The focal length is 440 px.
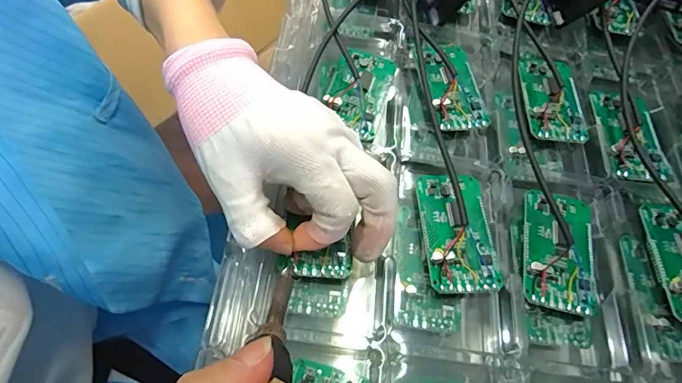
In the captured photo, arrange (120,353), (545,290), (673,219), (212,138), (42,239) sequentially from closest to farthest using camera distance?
1. (42,239)
2. (212,138)
3. (545,290)
4. (673,219)
5. (120,353)

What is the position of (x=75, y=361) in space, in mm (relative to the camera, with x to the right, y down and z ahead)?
(-163, 104, 267)

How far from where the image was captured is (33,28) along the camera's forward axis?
0.710ft

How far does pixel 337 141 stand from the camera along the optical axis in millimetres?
215

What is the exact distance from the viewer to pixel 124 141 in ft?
0.925

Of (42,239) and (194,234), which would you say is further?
(194,234)

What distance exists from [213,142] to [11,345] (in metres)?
0.125

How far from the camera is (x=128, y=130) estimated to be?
286 mm

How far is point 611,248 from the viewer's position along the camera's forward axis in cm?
27.2

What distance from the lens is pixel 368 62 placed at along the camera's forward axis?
12.29 inches

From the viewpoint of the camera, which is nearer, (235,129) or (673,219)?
(235,129)

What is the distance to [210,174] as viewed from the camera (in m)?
0.210

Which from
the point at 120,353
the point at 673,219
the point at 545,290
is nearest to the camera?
the point at 545,290

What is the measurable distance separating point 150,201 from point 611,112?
0.330 m

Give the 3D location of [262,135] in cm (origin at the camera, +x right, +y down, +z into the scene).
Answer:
(-3.6, -2.6, 20.2)

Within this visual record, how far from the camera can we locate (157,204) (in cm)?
29.8

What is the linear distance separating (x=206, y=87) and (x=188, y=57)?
1.8 cm

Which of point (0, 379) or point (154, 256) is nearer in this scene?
point (0, 379)

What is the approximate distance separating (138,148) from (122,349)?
0.526 feet

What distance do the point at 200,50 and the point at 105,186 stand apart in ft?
0.357

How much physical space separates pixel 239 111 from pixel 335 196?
61 mm

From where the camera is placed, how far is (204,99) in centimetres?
21.1

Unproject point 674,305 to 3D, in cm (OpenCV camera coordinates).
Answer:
(19.0, 6.5, 24.7)
